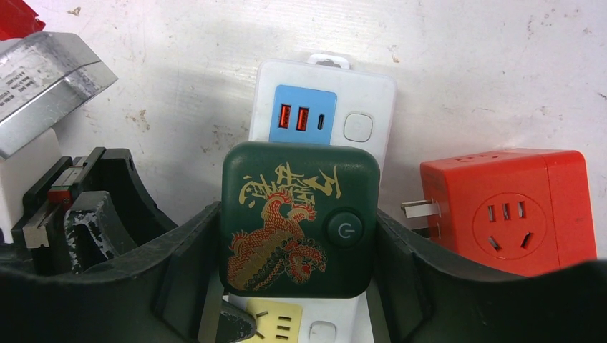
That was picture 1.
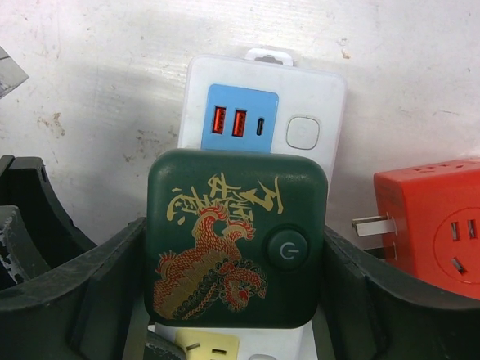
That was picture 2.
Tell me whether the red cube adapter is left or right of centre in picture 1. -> right
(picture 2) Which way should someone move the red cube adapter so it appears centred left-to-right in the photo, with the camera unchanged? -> left
